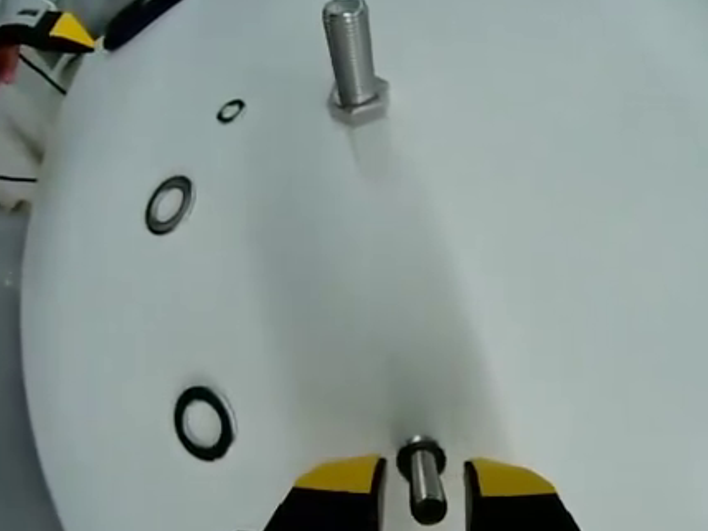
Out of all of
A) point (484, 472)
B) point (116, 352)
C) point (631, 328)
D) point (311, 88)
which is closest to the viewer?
point (484, 472)

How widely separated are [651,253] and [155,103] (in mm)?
333

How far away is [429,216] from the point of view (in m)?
0.15

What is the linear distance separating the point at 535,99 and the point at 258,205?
6.41 inches

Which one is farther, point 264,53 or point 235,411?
point 264,53

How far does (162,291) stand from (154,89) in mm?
175

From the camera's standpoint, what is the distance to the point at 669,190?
140mm

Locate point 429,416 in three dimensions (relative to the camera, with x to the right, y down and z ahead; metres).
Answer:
(0.029, 0.060, 0.128)

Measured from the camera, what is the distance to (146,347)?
0.514 ft

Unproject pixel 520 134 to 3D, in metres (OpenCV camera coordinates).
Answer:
(0.084, -0.072, 0.161)

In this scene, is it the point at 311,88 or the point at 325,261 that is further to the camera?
the point at 311,88

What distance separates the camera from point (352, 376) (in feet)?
0.45

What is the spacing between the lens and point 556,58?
17.8 centimetres

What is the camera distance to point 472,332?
5.34 inches

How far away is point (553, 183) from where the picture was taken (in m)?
0.15

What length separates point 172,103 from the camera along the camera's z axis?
209 mm

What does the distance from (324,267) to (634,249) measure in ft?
0.50
